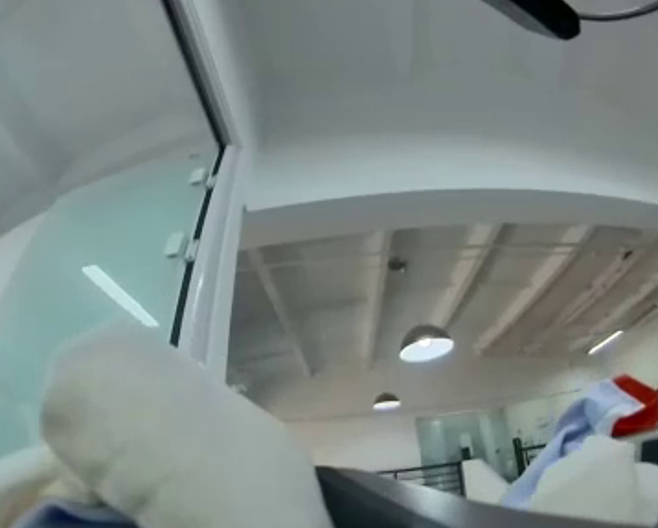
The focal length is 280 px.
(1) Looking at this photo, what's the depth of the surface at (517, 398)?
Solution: approx. 495.6 cm
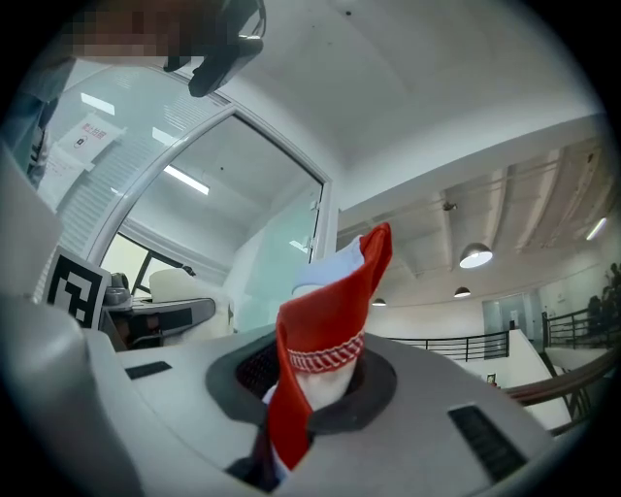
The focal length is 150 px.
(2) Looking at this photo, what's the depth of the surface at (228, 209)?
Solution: approx. 312.2 cm
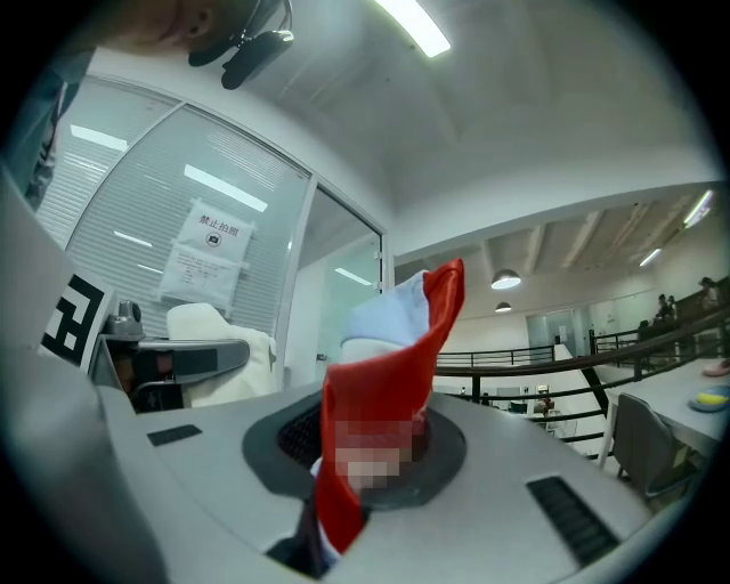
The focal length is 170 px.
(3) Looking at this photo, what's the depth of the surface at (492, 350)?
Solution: approx. 476.3 cm
